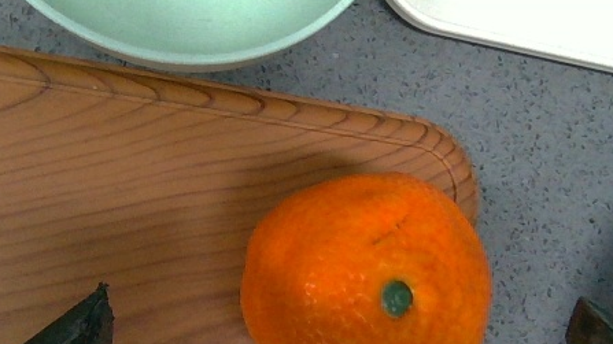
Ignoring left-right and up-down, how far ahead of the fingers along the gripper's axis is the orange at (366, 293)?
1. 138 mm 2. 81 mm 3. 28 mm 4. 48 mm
3
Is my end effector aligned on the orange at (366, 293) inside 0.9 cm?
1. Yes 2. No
2
